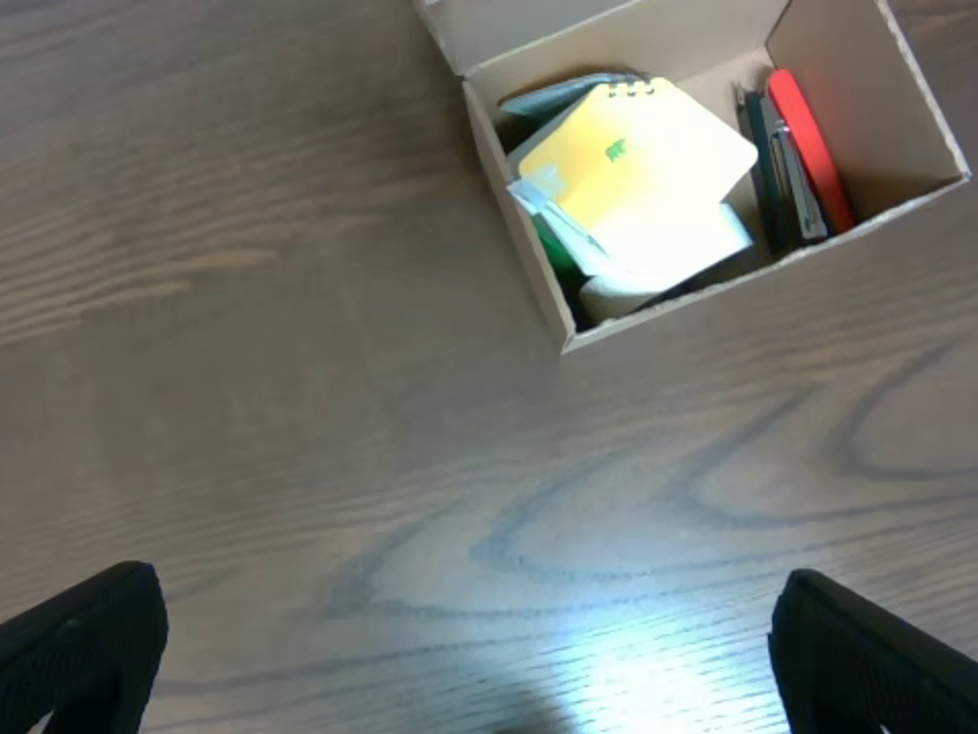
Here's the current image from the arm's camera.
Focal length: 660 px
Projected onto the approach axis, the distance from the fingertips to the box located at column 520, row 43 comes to 0.280 m.
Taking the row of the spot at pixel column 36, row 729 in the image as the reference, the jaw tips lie above it.
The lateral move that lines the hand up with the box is 0.028 m right.
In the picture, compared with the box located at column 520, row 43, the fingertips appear lower.
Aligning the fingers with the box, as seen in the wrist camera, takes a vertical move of 0.073 m up.
